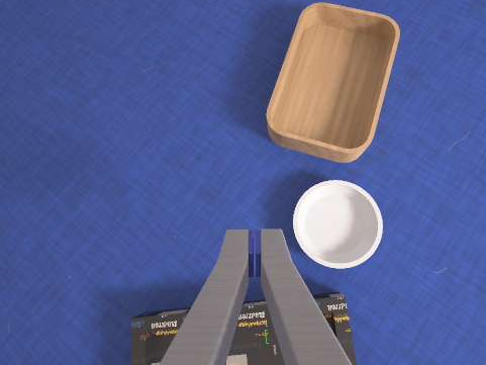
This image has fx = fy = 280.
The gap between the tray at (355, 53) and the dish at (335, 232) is 1.7 cm.
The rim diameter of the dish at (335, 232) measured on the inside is 5.1 cm.
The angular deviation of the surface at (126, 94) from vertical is 90°.
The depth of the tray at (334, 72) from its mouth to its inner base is 1.8 cm.
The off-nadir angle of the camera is 16°.
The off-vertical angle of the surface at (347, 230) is 90°.
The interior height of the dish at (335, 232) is 0.9 cm.
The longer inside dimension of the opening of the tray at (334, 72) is 10.5 cm.
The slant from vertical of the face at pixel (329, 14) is 0°.
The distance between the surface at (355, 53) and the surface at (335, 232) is 14.0 cm.
